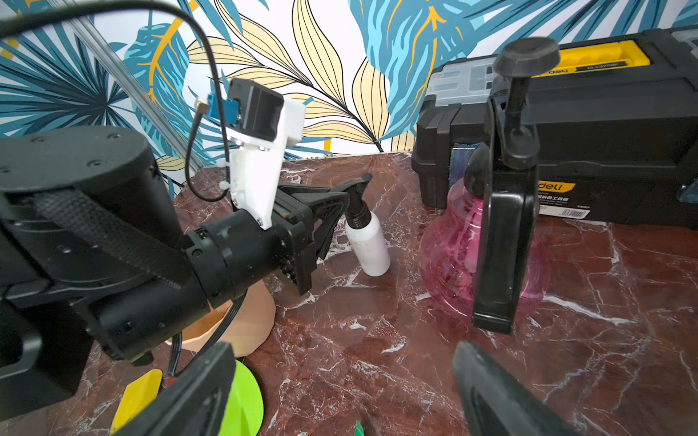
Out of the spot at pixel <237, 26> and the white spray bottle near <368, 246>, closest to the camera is the white spray bottle near <368, 246>.
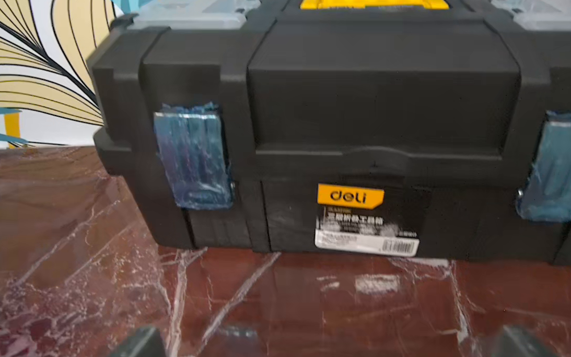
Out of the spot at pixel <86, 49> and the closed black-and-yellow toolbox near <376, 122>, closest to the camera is the closed black-and-yellow toolbox near <376, 122>.
